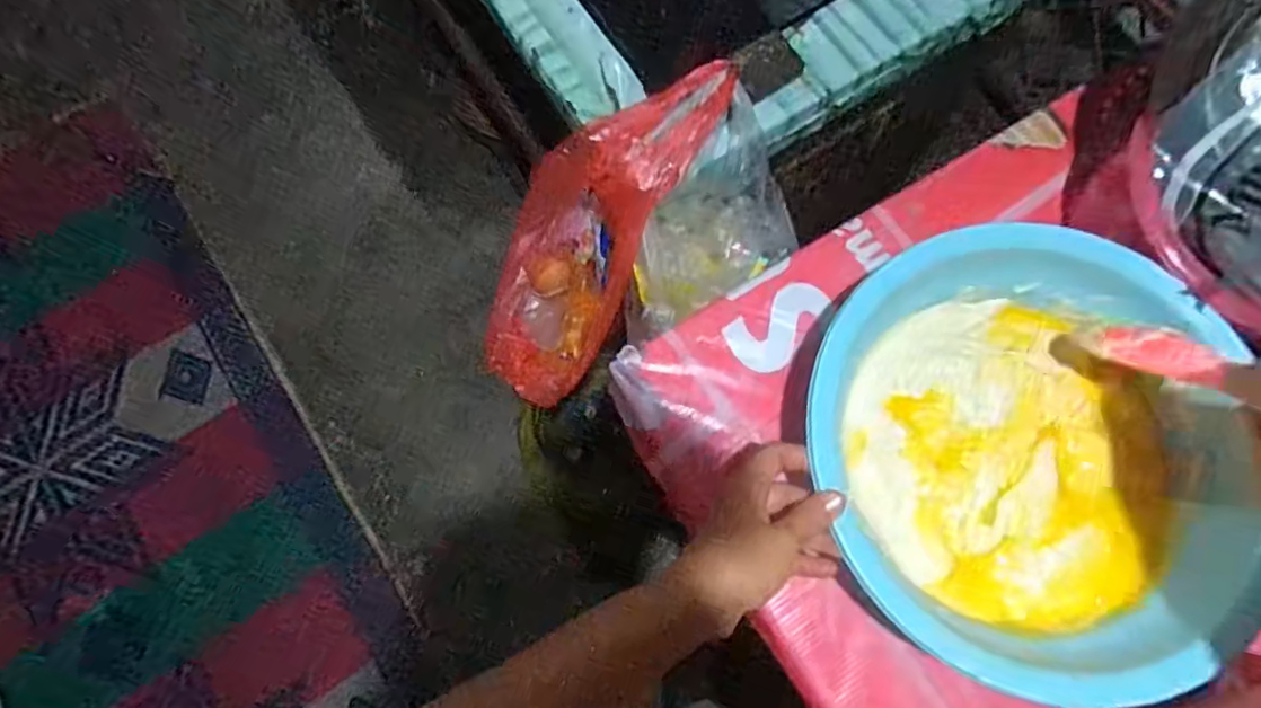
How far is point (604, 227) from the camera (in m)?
0.567
